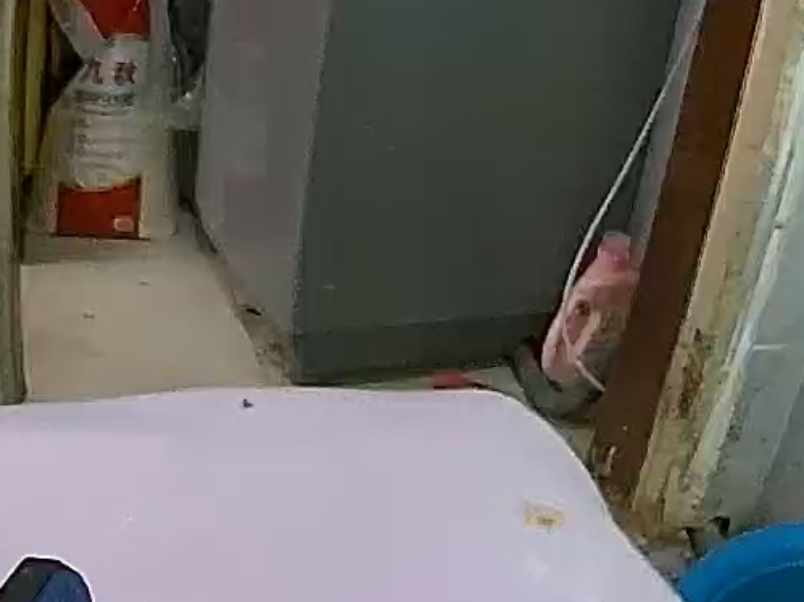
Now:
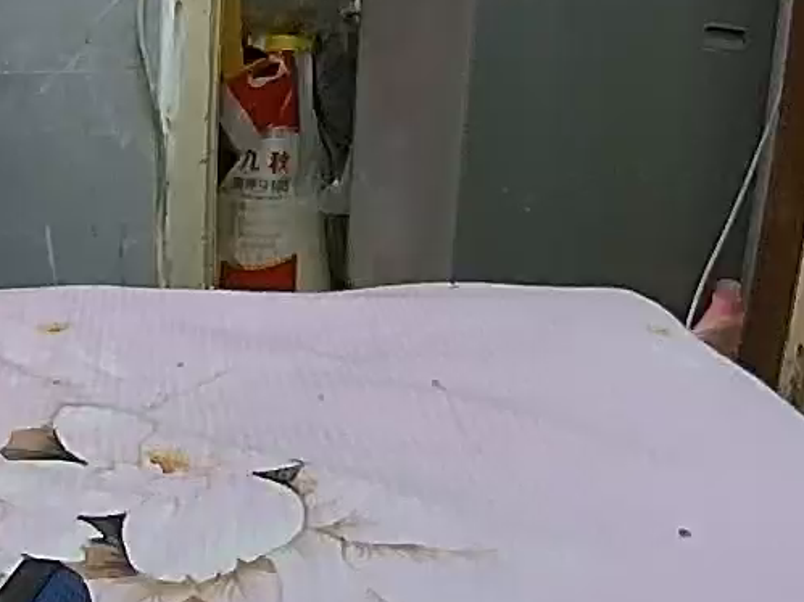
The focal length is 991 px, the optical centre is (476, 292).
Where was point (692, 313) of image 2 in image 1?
[573, 271]
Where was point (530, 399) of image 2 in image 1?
out of view
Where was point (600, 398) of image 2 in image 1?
out of view
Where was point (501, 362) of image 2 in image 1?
out of view
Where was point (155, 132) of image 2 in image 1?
out of view
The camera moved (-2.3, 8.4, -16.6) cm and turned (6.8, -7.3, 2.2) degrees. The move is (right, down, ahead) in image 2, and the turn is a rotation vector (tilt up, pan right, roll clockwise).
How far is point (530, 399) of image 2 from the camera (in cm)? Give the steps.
In image 1: out of view, so can't triangulate
Estimated depth: about 36.6 cm
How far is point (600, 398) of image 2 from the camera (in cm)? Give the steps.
In image 1: out of view, so can't triangulate
Estimated depth: about 36.9 cm
